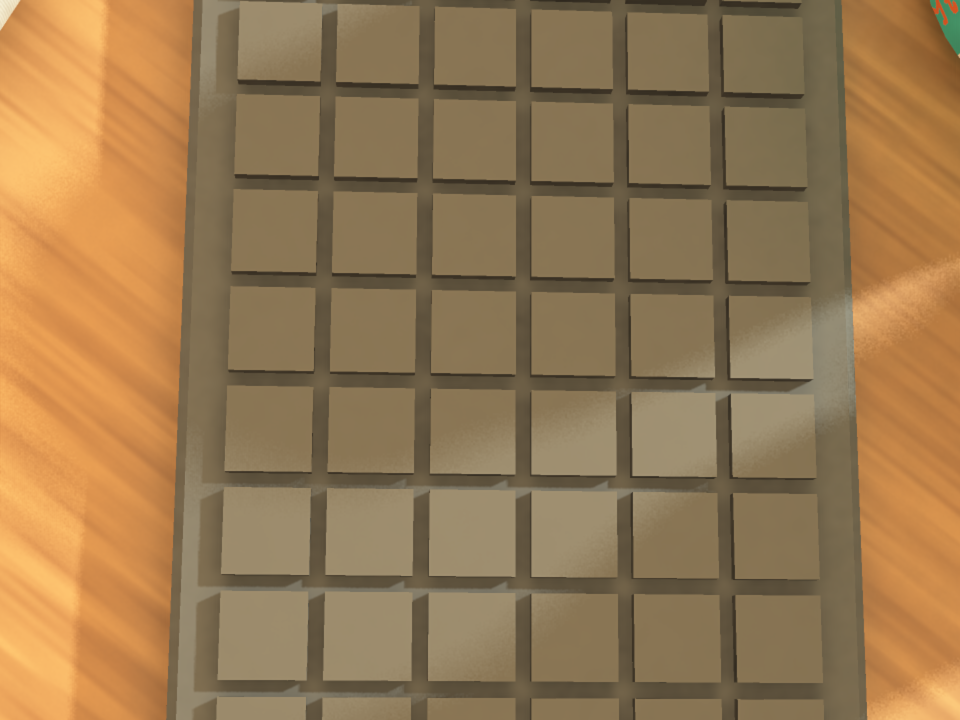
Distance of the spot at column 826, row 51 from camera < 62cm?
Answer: Yes.
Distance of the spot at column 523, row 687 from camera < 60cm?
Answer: Yes.
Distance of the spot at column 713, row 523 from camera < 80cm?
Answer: Yes.
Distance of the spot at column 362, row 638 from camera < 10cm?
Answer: No.
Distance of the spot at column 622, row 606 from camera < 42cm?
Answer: Yes.
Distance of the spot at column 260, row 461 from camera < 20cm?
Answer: No.
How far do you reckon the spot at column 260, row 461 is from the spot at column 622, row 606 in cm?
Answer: 7.3cm.
